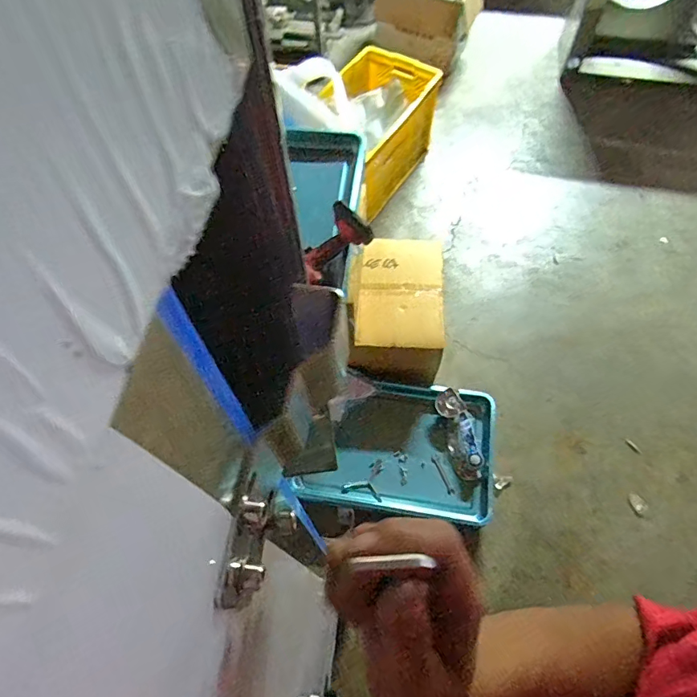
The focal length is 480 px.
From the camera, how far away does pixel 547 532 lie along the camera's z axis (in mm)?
1331

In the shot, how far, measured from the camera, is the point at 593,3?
6.603 feet

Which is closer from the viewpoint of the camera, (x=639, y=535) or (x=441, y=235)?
(x=639, y=535)

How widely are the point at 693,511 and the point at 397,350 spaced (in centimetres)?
97.9

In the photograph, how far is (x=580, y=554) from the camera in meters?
1.31

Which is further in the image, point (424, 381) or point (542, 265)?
point (542, 265)

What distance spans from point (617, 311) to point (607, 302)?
55 millimetres

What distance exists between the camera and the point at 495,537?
4.305 ft

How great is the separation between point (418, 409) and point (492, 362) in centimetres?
33.4

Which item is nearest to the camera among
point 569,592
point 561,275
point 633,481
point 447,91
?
point 569,592

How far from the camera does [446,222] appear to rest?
73.61 inches

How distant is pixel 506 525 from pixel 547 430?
1.107ft

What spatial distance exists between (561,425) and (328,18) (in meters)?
2.06

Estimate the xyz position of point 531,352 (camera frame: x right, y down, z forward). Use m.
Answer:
(0.592, 0.014, 1.558)

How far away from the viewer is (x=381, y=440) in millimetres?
1394

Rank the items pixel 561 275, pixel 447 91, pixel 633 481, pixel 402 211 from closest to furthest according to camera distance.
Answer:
pixel 633 481 < pixel 561 275 < pixel 402 211 < pixel 447 91

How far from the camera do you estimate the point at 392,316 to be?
4.565ft

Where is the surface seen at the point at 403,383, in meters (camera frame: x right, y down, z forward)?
(0.163, 0.103, 1.423)

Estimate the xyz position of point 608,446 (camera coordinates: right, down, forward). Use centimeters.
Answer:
(78.2, 29.6, 144.7)

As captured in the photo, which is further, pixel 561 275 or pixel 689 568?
pixel 561 275

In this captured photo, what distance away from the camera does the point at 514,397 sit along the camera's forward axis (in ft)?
5.01

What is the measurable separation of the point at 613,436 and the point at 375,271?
0.88 meters

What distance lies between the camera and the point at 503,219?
1815 mm
